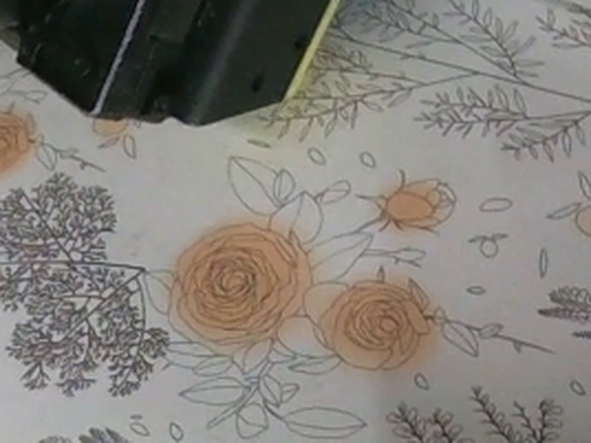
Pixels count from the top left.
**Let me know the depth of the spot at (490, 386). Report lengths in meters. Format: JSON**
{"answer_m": 0.221}

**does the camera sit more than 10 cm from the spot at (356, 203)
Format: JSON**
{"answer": true}

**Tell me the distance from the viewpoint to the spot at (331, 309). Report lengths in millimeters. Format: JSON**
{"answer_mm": 238}

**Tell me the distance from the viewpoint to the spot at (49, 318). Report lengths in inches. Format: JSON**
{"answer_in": 9.8}

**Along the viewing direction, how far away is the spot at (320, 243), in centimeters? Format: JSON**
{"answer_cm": 25.0}

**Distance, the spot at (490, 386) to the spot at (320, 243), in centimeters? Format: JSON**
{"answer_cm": 6.2}

